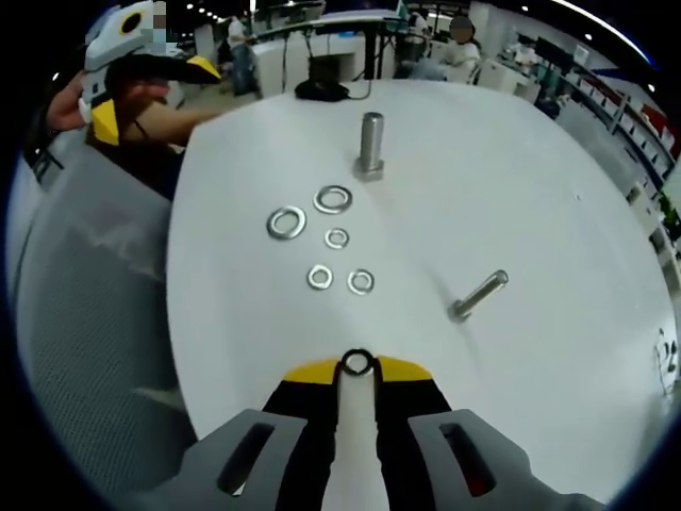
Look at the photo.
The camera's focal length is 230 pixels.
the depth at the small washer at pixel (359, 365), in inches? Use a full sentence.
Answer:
The range from the camera to the small washer at pixel (359, 365) is 5.3 in.
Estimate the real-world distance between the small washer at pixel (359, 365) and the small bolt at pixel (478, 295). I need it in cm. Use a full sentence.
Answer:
The segment joining the small washer at pixel (359, 365) and the small bolt at pixel (478, 295) has a length of 8.6 cm.
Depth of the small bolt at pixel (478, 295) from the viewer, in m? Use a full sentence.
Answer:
From the lens, the small bolt at pixel (478, 295) is about 0.118 m away.
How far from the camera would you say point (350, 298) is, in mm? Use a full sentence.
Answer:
The range from the camera to point (350, 298) is 160 mm.
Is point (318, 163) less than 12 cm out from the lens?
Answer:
no
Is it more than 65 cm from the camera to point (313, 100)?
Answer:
no
